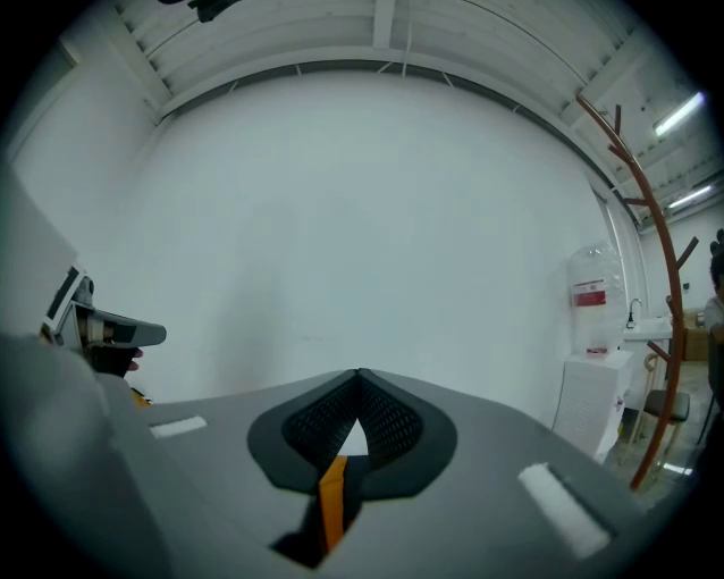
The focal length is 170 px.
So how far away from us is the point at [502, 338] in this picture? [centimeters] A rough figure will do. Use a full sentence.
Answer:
In this image, the depth of the point at [502, 338] is roughly 46 centimeters.
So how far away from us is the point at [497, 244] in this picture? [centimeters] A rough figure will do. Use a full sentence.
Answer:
In this image, the depth of the point at [497, 244] is roughly 51 centimeters.
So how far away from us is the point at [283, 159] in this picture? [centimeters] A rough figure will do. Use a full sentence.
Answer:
In this image, the depth of the point at [283, 159] is roughly 53 centimeters.
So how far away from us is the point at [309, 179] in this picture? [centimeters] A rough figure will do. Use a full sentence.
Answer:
In this image, the depth of the point at [309, 179] is roughly 52 centimeters.
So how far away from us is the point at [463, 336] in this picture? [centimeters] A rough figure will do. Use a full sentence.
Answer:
In this image, the depth of the point at [463, 336] is roughly 46 centimeters.
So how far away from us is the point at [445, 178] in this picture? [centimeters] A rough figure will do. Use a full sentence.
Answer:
In this image, the depth of the point at [445, 178] is roughly 54 centimeters.
